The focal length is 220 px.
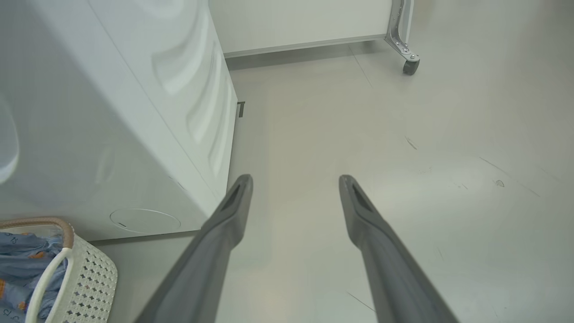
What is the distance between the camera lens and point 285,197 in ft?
1.636

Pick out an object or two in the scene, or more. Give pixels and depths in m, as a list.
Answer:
- white washing machine (112, 112): 0.209 m
- cream basket (84, 274): 0.332 m

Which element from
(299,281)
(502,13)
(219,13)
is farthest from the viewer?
(502,13)

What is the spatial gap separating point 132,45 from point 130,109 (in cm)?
7.5

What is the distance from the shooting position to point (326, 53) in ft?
3.083

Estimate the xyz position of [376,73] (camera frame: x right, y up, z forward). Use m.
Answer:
(0.339, 0.380, 0.787)

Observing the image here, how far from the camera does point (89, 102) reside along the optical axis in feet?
0.651

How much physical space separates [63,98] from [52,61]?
0.115 ft

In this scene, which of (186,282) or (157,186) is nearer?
(186,282)

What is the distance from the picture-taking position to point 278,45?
83.4cm

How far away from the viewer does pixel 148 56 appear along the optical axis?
0.266 m

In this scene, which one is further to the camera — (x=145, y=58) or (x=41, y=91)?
(x=145, y=58)

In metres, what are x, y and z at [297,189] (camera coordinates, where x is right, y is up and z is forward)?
(0.036, -0.023, 0.510)

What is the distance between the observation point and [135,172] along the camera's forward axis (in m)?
0.280

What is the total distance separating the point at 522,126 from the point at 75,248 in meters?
0.995

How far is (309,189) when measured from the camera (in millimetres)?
506

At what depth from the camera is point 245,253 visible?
1.404 feet

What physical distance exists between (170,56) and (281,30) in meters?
0.616
